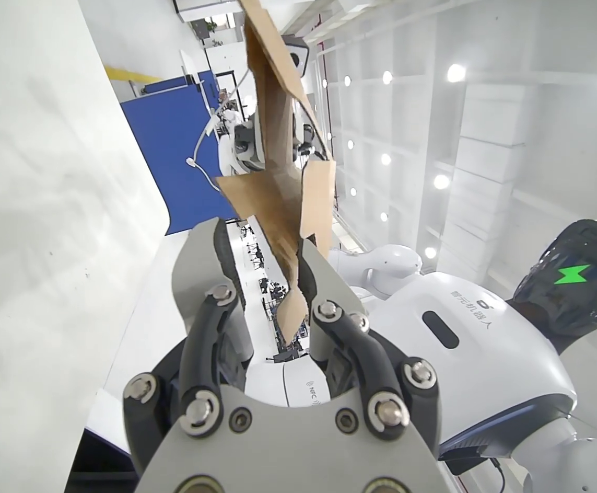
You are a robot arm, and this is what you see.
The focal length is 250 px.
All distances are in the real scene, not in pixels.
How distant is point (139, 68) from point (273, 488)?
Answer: 349.8 centimetres
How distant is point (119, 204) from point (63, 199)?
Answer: 12.7 centimetres
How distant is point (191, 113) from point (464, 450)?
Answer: 127.0 centimetres
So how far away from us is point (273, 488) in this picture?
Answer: 4.8 centimetres
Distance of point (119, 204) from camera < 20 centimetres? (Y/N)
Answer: N
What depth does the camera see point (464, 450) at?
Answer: 34.7 centimetres
